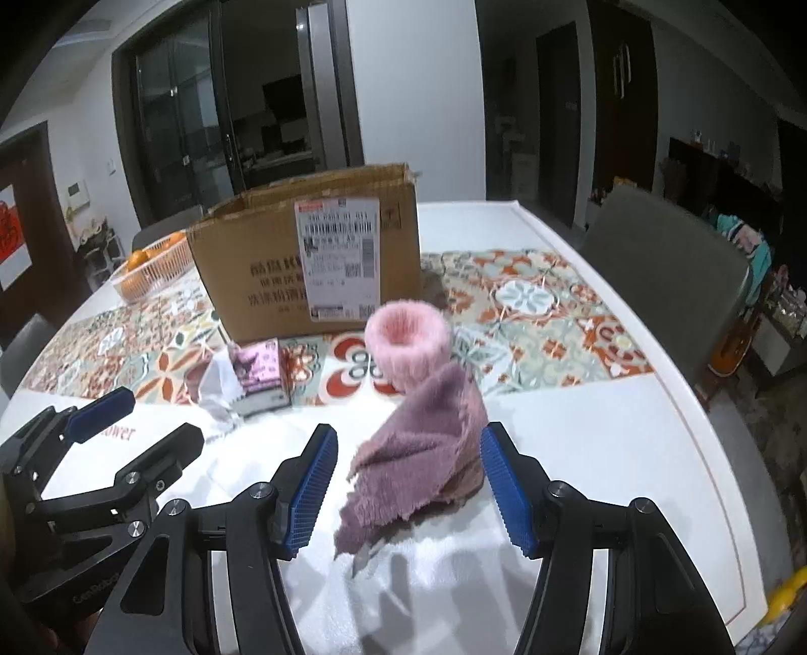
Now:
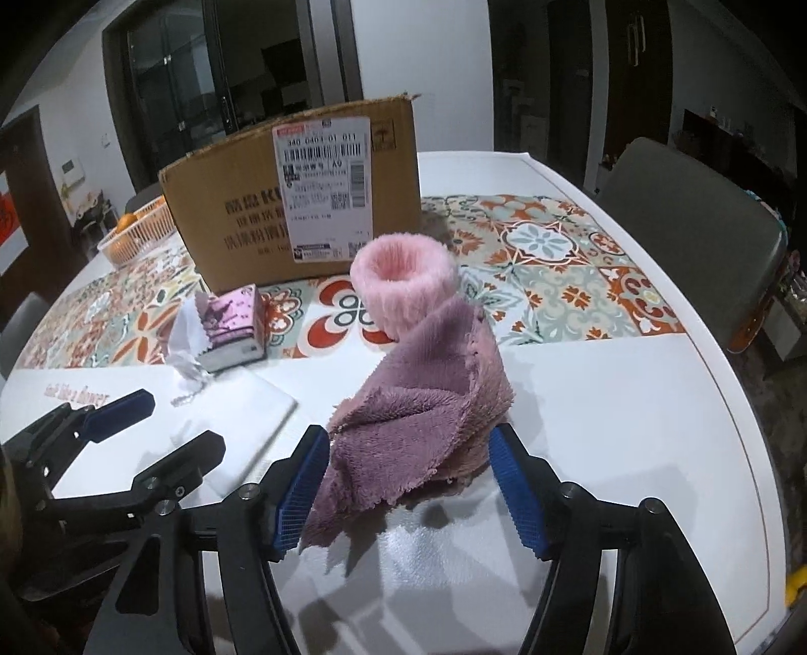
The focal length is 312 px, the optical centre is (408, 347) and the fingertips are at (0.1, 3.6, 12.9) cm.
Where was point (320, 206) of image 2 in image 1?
[335, 273]
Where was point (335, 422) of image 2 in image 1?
[361, 460]
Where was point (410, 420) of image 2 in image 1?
[418, 457]
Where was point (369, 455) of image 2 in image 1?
[388, 483]
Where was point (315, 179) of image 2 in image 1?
[331, 251]
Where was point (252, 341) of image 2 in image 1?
[280, 391]
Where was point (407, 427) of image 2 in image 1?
[415, 462]
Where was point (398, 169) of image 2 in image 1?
[402, 244]
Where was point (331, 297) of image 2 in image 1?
[344, 352]
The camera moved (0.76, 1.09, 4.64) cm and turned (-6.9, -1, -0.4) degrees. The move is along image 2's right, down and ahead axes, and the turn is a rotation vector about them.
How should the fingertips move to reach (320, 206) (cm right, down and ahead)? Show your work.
Same point in image 1: (335, 273)
Lens distortion: too large to triangulate
Depth ≈ 22.2 cm
Right of the camera ≈ -7.0 cm
Down from the camera ≈ -11.2 cm
From the fingertips = (right, down, depth) - fingertips = (-7.0, -11.2, 22.2) - (0.1, 3.6, 12.9) = (-7.1, -14.8, 9.3) cm
Between the fingers? no
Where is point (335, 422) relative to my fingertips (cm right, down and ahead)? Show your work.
Same point in image 1: (361, 460)
Lens distortion: small
With the camera's turn undone = (361, 460) rotated by (6.9, 1, 0.4) degrees = (367, 419)
Parallax in x = 367 - 335 = 32 px
Pixels from centre = 367 - 408 = -41 px
Depth = (focal length * move right - pixels from centre * move ahead) / parallax = (312 * 0.76 - (-41) * 4.64) / 32 = (237.12 - (-190.24)) / 32 = 427.36 / 32 = 13.4 cm
Right of the camera ≈ -3.2 cm
Down from the camera ≈ 3.4 cm
From the fingertips = (right, down, depth) - fingertips = (-3.2, 3.4, 13.4) - (0.1, 3.6, 12.9) = (-3.3, -0.2, 0.5) cm
Between the fingers? maybe
